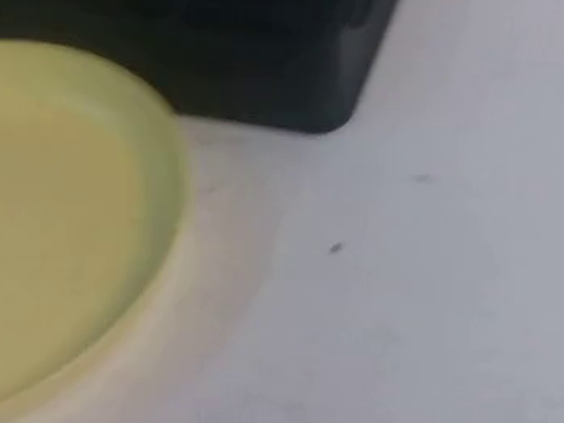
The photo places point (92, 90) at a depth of 16 inches.
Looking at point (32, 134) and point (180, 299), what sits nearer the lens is point (180, 299).
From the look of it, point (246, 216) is 15 inches from the camera.
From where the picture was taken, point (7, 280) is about 14 inches away.
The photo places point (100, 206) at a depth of 15 inches.
